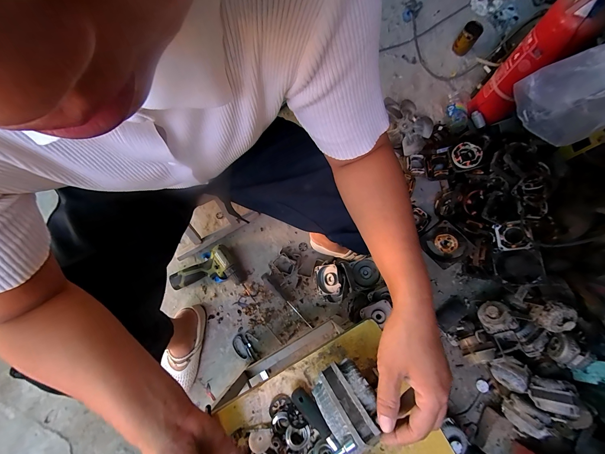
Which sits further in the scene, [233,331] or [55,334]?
[233,331]

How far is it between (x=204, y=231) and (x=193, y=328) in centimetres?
29.9

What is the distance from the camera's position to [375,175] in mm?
310

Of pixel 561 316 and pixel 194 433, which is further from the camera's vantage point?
pixel 561 316

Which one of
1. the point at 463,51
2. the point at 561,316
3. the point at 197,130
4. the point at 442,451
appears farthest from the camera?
the point at 463,51

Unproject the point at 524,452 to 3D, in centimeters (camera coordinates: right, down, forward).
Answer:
(53.1, 53.7, 63.0)

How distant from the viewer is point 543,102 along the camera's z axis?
0.451m

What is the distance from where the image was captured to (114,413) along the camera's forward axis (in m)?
0.263

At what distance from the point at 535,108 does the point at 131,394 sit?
2.271 feet

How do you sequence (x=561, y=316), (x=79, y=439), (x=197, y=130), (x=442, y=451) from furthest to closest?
(x=79, y=439), (x=561, y=316), (x=442, y=451), (x=197, y=130)

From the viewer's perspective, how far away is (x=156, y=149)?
0.238m

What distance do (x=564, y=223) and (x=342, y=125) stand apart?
2.846 feet

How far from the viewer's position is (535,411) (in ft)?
2.095

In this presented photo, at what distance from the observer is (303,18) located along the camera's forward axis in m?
0.159

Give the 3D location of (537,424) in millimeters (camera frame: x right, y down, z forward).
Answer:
(555, 465, 623)

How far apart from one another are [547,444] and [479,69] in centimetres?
119.0

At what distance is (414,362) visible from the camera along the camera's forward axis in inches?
9.86

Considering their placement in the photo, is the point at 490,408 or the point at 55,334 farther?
the point at 490,408

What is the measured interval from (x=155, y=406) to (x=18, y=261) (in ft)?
0.633

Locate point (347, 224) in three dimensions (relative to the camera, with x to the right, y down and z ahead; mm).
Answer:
(71, -4, 409)

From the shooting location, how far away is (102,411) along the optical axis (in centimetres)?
26.5

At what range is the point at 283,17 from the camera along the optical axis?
158 millimetres

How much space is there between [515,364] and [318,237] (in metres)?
0.611
